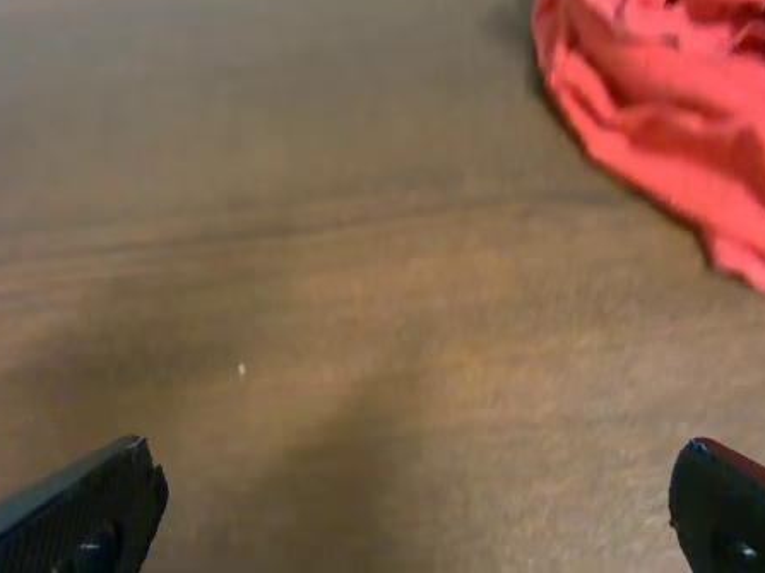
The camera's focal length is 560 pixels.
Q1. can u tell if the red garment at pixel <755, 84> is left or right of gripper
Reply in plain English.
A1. For alignment with the red garment at pixel <755, 84>, the direction of travel is right.

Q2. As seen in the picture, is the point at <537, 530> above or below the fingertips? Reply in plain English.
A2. The point at <537, 530> appears below the fingertips in the picture.

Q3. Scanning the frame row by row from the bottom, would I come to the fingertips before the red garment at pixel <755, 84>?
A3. Yep.

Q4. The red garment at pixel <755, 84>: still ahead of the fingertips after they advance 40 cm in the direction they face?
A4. nope

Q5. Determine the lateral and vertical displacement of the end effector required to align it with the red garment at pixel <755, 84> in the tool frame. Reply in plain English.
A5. The alignment correction needed for the red garment at pixel <755, 84> in the gripper's frame is 14.9 cm right and 4.2 cm up.

